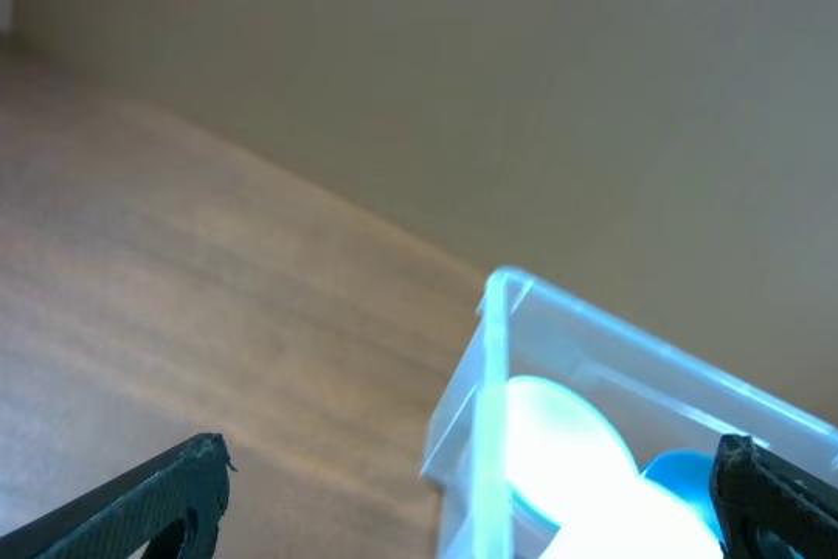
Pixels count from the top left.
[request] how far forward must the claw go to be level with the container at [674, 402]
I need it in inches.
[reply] Around 9.8 in.
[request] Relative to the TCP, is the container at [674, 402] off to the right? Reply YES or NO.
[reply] YES.
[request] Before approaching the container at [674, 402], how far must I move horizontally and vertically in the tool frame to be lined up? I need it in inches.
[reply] Right by 6.4 in, down by 7.6 in.
